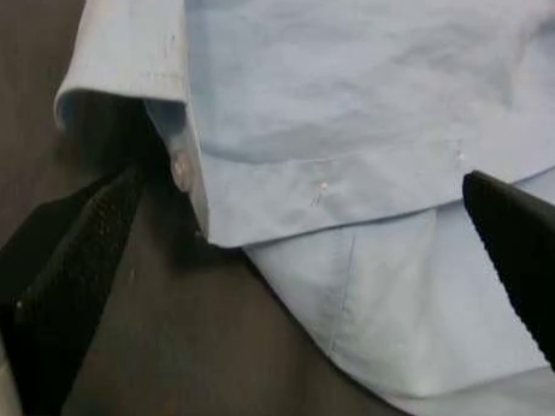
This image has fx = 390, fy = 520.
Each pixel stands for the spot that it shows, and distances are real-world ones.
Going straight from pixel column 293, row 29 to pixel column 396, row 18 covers 0.062 m.
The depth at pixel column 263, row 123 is 0.192 m.
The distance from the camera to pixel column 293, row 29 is 0.197 m.
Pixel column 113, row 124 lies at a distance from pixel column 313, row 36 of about 0.105 m.
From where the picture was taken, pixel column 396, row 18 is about 0.215 m away.
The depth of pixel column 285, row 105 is 0.196 m.
